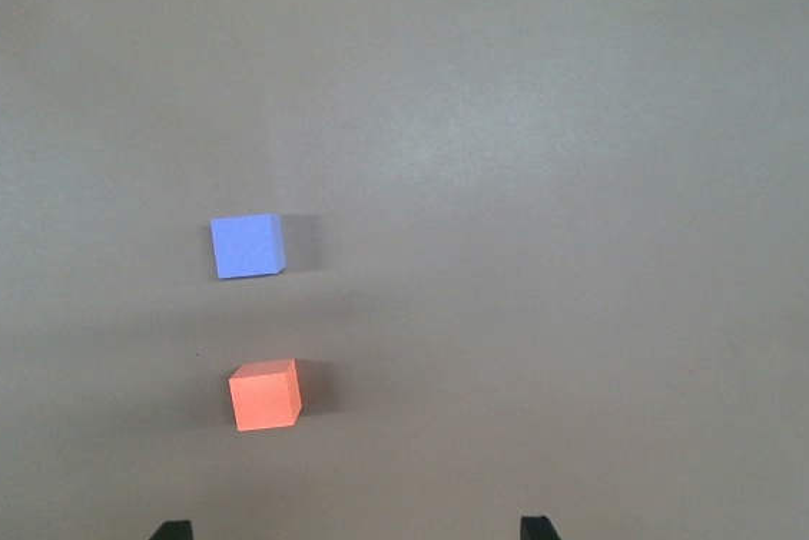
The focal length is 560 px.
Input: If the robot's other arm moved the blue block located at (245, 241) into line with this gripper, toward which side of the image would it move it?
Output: Right.
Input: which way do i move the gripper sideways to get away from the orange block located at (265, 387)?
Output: Right.
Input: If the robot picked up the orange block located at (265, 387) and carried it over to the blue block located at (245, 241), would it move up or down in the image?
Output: Up.
